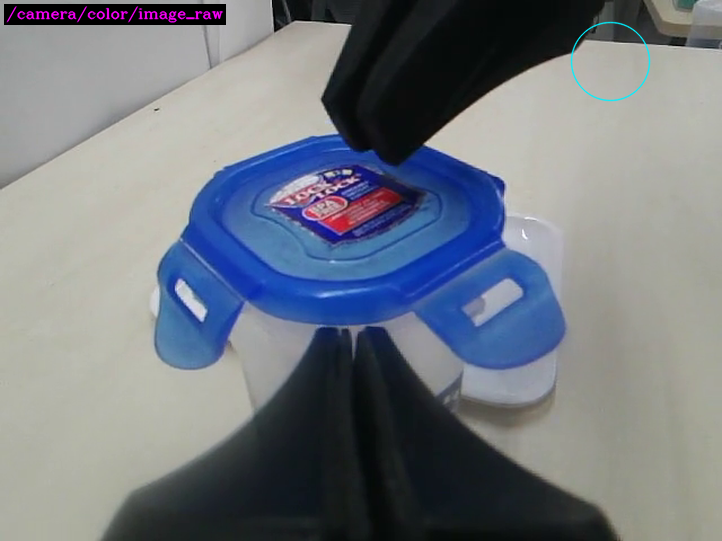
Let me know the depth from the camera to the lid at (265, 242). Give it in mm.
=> ~146 millimetres
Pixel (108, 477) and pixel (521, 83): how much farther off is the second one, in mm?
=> ~431 millimetres
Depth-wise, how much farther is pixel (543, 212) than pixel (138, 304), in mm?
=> ~82 millimetres
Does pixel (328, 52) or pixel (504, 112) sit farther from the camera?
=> Pixel (328, 52)
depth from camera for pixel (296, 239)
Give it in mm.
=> ~146 millimetres
